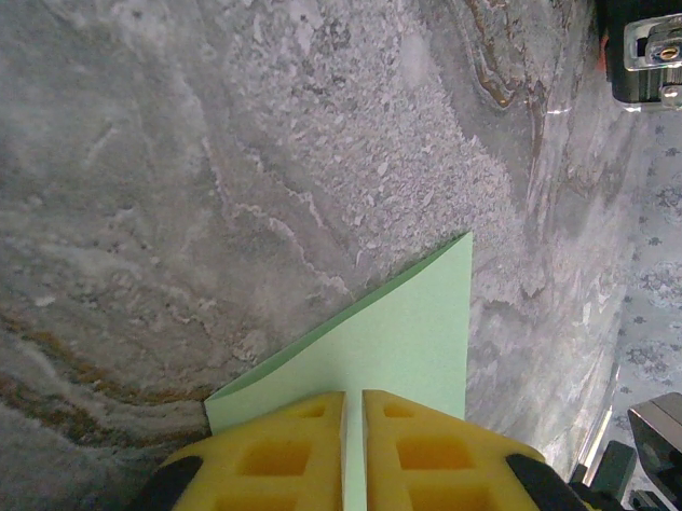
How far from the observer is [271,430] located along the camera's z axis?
2.82 inches

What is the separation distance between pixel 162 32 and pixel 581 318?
340 millimetres

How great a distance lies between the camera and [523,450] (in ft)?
0.21

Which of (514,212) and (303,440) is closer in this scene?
(303,440)

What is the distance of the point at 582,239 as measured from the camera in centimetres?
27.0

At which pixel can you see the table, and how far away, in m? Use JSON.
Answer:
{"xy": [157, 212], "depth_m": 0.059}

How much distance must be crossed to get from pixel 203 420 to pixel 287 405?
0.76 inches

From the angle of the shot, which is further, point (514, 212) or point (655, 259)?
point (655, 259)

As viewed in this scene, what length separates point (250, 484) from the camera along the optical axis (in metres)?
0.06

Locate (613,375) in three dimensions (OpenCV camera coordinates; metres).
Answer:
(0.380, 0.168, 0.581)

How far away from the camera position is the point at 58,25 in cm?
4.7

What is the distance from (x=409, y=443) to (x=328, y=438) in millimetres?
14

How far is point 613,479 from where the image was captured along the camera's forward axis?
562 millimetres

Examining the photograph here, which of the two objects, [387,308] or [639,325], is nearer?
[387,308]

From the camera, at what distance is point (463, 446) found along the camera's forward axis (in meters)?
0.07

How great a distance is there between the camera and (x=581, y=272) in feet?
0.94

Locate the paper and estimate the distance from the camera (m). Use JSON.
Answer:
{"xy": [394, 330], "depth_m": 0.112}

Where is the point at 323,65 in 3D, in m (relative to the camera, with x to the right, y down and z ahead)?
(-0.003, -0.035, 0.077)

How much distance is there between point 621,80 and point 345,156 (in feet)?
0.64
